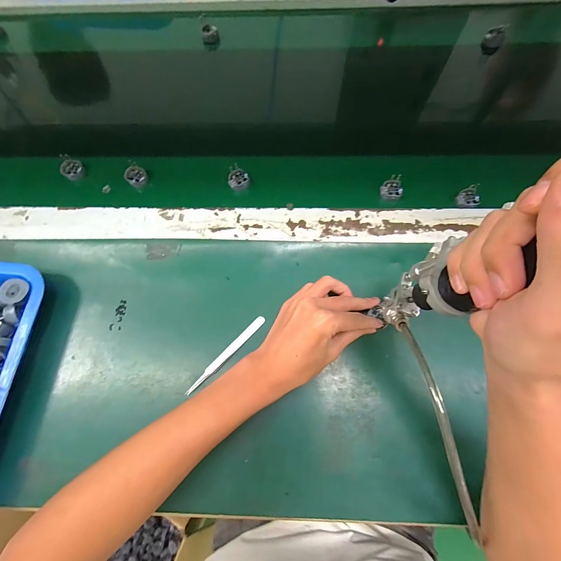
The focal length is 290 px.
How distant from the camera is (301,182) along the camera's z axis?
544mm

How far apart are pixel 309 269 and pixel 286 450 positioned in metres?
0.202

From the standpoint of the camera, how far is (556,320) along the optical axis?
0.353 feet

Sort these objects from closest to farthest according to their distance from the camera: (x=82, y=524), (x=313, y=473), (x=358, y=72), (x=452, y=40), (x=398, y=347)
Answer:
(x=82, y=524), (x=313, y=473), (x=398, y=347), (x=452, y=40), (x=358, y=72)

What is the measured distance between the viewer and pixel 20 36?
2.922ft

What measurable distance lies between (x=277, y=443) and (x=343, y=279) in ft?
0.653

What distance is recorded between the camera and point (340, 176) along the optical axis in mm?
516

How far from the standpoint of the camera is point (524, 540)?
0.206 meters

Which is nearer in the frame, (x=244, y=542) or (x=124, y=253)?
(x=124, y=253)

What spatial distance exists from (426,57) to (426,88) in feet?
0.218

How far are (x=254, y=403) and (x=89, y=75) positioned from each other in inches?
52.23

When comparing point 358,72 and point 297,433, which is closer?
point 297,433

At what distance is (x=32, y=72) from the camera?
0.960 m

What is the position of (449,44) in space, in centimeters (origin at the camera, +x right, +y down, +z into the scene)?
(34.5, -48.2, 59.7)

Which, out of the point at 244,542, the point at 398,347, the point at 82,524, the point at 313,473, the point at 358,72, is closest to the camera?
the point at 82,524

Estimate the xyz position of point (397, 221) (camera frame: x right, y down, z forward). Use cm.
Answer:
(15.1, -7.6, 37.7)

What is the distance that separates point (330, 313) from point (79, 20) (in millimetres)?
1313

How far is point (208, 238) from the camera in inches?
14.90

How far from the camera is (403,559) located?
0.338 meters

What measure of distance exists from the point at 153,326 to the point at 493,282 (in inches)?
12.95

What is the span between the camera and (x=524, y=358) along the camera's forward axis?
12.7 cm

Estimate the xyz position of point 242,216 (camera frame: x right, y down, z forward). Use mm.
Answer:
(-50, -84, 385)

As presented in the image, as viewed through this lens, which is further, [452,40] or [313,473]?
[452,40]
